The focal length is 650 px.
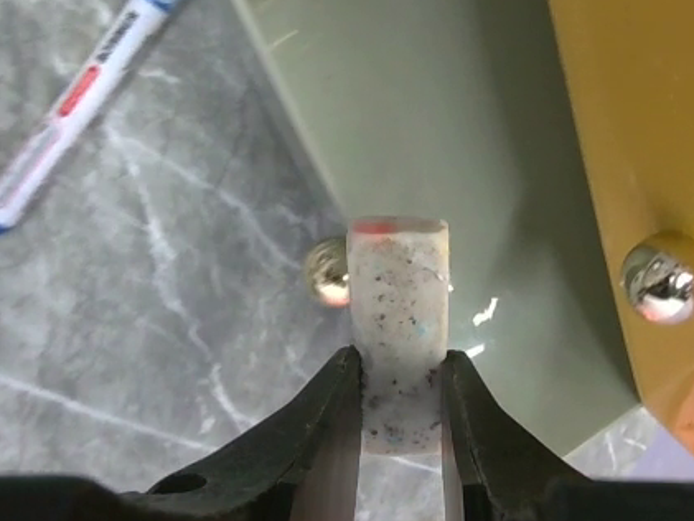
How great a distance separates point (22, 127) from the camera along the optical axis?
22.1 cm

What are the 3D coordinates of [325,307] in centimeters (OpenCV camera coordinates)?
(-0.9, 2.1, 29.2)

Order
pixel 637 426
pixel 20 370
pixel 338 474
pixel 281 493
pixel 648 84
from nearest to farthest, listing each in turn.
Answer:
pixel 281 493, pixel 338 474, pixel 648 84, pixel 20 370, pixel 637 426

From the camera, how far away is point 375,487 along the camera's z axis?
36.0 centimetres

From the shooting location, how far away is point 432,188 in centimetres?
25.8

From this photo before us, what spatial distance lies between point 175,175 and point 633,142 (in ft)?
0.525

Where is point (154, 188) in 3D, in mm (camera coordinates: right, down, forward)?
(-69, -26, 243)

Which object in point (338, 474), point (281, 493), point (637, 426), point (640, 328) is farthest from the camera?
point (637, 426)

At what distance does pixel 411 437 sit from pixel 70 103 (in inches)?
5.89

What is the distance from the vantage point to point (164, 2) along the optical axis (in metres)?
0.205

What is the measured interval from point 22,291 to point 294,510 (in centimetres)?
20.7

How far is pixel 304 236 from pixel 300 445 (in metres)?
0.186

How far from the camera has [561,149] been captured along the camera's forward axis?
248 mm

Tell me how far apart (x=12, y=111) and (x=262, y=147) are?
3.15 inches

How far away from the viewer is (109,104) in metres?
0.226

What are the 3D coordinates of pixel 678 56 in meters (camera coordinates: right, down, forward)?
(0.066, -0.041, 0.124)

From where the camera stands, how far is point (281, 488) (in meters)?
0.072

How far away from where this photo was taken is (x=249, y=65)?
23.3 centimetres

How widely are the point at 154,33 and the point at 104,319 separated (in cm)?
10.9

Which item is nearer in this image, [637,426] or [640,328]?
[640,328]

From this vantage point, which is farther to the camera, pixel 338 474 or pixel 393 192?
pixel 393 192

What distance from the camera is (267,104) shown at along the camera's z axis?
24.0cm
